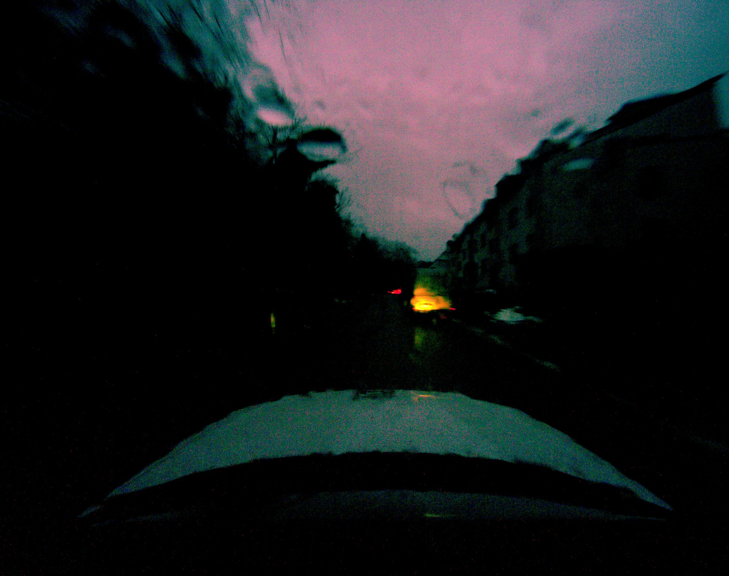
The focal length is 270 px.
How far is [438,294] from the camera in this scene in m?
12.9

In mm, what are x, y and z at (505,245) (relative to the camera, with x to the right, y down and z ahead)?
(11459, -3433, 23003)

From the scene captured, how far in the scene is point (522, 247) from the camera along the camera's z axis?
19.7m

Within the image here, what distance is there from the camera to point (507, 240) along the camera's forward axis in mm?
22455

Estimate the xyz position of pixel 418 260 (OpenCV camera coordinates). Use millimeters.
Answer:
(2348, -1250, 13042)

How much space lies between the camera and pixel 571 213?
16.7m

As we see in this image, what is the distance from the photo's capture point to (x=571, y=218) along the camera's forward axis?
657 inches

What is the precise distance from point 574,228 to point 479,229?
45.1ft

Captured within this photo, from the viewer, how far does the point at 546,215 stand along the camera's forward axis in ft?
55.4

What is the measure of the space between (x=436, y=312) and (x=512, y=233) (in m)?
13.0

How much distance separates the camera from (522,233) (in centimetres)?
1972

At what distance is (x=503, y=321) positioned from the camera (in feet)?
38.9

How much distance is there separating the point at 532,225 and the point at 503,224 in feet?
17.9

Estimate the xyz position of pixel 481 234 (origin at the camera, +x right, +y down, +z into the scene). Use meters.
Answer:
(12.50, -5.69, 30.45)

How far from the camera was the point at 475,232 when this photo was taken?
3177 centimetres
